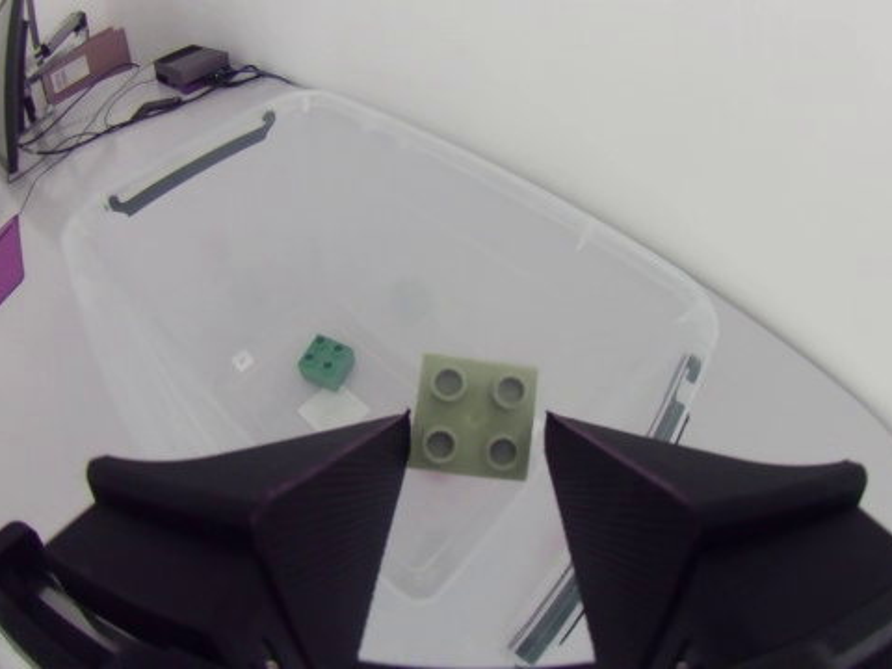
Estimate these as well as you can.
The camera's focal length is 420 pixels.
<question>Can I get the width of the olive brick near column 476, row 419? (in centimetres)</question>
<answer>I'd estimate 4 cm.</answer>
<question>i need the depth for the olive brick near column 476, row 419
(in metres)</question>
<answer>It's 0.13 m away.</answer>
